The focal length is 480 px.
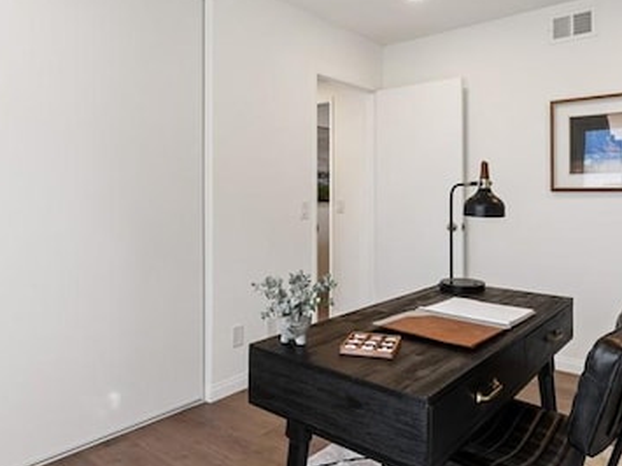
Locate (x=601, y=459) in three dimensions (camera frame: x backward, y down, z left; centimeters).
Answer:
(-214, 102, -133)

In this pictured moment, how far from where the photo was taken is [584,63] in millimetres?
2981

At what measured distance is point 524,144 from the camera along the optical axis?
330 centimetres

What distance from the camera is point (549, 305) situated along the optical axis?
179cm

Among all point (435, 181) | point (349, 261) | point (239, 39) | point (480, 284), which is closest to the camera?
point (480, 284)

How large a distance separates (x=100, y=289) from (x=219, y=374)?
91 centimetres

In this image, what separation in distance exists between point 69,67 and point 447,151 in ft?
8.29

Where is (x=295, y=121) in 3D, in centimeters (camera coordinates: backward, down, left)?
(-334, -79, 9)

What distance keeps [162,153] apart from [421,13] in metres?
2.08

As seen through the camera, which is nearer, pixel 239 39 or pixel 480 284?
pixel 480 284

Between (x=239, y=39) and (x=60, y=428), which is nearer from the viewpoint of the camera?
(x=60, y=428)

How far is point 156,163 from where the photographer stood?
2680 mm

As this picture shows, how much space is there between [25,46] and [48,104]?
0.26 m

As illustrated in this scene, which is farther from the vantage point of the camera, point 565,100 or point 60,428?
point 565,100

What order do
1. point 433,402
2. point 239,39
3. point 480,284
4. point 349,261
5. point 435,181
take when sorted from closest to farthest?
point 433,402 < point 480,284 < point 239,39 < point 435,181 < point 349,261

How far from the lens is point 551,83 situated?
3138mm

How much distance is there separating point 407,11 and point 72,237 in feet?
8.47

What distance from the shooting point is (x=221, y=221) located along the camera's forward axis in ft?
9.74

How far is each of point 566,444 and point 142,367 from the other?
82.6 inches

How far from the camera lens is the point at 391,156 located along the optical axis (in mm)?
3967

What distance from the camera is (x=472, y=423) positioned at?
4.03 feet

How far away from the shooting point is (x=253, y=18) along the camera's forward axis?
3.02 metres

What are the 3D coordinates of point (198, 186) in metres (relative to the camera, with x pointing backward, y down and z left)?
(-2.88, -0.28, 0.64)
